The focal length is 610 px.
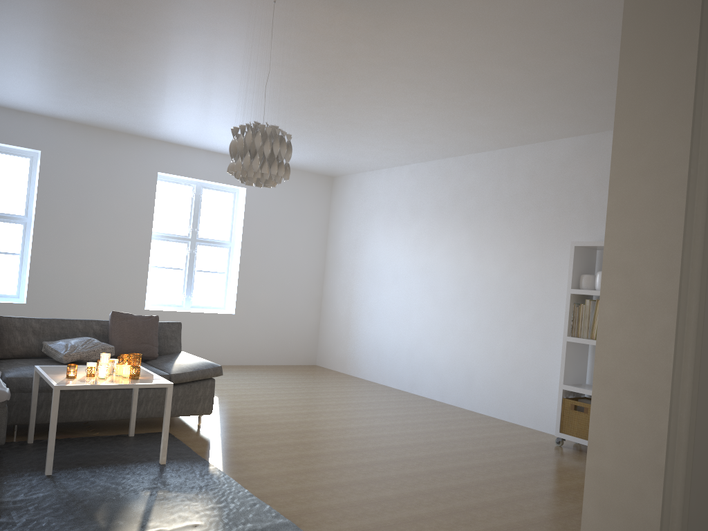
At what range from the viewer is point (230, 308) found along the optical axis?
27.5 ft

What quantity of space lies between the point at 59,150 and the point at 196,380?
148 inches

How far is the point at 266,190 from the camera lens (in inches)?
334

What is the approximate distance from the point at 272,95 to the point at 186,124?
5.73 ft

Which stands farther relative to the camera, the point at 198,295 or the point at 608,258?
the point at 198,295

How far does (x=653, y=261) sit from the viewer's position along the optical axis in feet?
3.48

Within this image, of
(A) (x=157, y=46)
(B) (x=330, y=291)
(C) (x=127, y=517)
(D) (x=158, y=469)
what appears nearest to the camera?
(C) (x=127, y=517)

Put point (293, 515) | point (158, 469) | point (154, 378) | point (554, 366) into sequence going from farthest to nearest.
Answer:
point (554, 366) > point (154, 378) > point (158, 469) > point (293, 515)

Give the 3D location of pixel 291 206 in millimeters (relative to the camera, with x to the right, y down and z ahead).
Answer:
(-889, -977, 8705)

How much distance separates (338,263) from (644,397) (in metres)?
7.78

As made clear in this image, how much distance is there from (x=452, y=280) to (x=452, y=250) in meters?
0.34

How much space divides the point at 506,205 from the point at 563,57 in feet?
8.26

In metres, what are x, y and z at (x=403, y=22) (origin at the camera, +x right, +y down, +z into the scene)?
(0.29, -1.50, 3.64)

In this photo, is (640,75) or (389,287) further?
(389,287)

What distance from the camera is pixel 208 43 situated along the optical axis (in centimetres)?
425

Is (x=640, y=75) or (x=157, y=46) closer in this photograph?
(x=640, y=75)

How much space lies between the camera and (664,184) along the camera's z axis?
1056 millimetres

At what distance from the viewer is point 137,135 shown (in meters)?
7.39

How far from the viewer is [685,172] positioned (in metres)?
1.03

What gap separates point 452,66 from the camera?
427 cm

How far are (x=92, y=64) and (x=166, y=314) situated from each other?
3.57 meters

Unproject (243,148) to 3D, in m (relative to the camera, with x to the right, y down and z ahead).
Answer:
(-0.61, -0.69, 3.37)

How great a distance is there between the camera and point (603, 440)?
111cm
